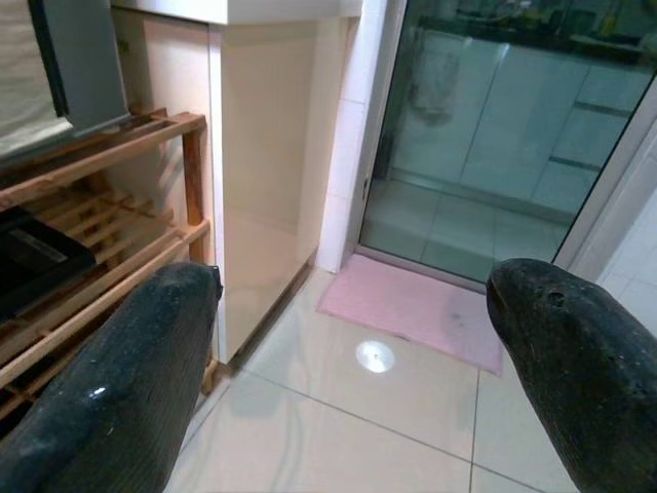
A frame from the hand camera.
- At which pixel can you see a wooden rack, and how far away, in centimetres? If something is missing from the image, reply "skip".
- (93, 194), 75 cm
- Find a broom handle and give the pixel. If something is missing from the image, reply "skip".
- skip
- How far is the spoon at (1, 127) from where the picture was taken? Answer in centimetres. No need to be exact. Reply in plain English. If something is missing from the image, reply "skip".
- skip
